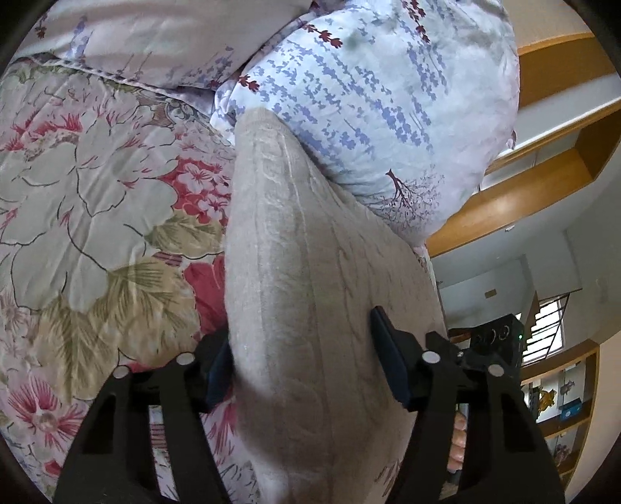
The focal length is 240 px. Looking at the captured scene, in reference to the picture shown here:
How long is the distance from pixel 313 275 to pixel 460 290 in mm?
3800

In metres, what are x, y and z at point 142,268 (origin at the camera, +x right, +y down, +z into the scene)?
(-0.072, 0.006, 0.085)

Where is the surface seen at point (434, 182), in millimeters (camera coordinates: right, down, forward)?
(145, -82, 241)

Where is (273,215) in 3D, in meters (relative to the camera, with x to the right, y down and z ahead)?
(-0.014, -0.015, 0.095)

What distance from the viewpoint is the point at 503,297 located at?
2579 millimetres

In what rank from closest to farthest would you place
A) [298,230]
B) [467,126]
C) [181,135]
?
[298,230] → [181,135] → [467,126]

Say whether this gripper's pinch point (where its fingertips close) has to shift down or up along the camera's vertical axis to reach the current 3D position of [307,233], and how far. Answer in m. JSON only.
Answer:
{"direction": "up", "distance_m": 0.043}

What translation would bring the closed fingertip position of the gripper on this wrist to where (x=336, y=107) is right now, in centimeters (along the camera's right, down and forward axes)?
(2.0, -14.2, 2.2)

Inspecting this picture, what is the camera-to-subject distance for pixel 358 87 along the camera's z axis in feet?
0.476

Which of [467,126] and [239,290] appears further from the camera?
[467,126]

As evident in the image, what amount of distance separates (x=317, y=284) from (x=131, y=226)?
0.087 metres

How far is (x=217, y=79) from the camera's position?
131mm

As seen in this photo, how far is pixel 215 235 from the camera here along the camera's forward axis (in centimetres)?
12.1

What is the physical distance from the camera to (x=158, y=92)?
0.112m

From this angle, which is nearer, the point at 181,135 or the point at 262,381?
the point at 262,381

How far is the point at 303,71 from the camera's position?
0.428 feet

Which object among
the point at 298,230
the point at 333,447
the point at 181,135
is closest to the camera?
the point at 333,447

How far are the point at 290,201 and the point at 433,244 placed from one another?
1.642 meters

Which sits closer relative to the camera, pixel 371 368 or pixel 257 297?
pixel 257 297

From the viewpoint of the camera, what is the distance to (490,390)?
0.172ft

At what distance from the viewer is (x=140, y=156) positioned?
0.096 metres

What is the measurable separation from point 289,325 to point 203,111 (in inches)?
6.29

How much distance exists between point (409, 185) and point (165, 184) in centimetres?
22.6

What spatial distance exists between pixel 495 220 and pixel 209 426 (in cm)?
171.9

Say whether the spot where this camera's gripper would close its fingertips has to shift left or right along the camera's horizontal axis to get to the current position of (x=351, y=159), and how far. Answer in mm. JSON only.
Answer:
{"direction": "right", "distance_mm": 37}

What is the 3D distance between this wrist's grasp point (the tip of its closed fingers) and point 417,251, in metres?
0.364

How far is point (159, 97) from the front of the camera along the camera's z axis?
11.3cm
